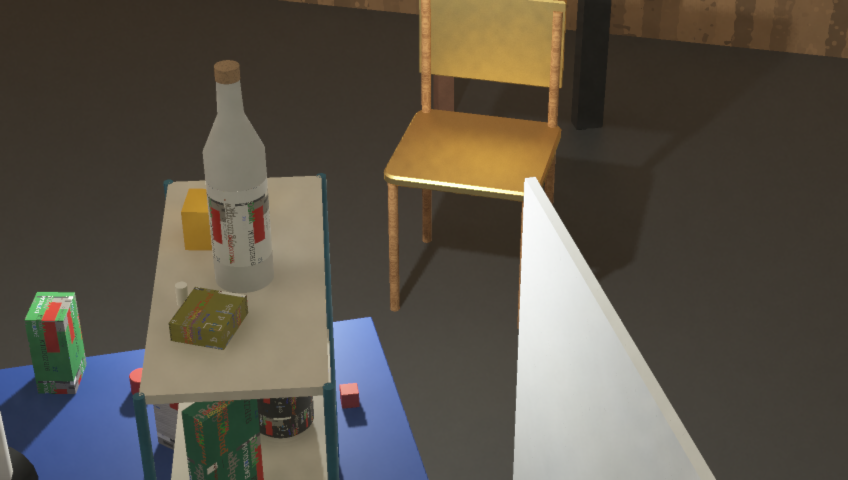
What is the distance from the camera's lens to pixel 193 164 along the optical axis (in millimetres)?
4960

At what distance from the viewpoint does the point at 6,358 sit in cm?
404.9

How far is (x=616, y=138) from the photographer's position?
5.103 m

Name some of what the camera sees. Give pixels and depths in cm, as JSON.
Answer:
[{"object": "bottle", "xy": [237, 191], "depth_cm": 175.6}]

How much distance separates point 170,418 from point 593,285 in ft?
2.391

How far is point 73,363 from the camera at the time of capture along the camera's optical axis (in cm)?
252.3

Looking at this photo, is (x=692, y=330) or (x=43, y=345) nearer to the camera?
(x=43, y=345)

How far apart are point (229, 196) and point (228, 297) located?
0.126 meters

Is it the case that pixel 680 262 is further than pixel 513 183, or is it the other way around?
pixel 680 262

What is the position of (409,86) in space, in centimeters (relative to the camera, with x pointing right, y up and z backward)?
(-5.5, 57.9, -544.9)

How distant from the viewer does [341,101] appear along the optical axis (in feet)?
17.547

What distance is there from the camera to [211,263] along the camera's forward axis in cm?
189.5

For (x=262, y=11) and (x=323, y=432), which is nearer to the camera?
(x=323, y=432)

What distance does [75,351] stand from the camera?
2535 mm

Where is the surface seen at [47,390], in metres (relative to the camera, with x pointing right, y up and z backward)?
(-0.662, -0.264, -2.538)

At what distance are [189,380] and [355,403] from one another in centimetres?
83.7

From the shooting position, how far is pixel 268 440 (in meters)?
2.007

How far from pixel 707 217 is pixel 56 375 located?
2.663 meters
